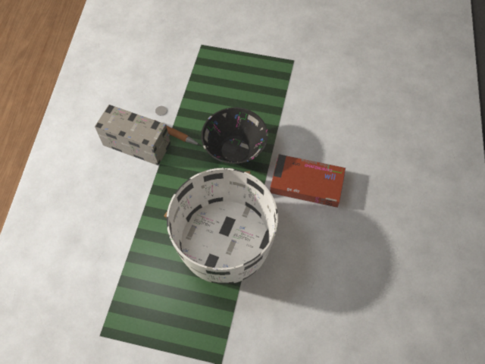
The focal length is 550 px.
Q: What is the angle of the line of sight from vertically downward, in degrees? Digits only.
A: 28
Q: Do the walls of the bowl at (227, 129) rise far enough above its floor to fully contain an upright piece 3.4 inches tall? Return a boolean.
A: False
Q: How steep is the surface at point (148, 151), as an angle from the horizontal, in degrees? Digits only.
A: 90
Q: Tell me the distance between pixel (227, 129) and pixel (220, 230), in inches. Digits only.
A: 8.5
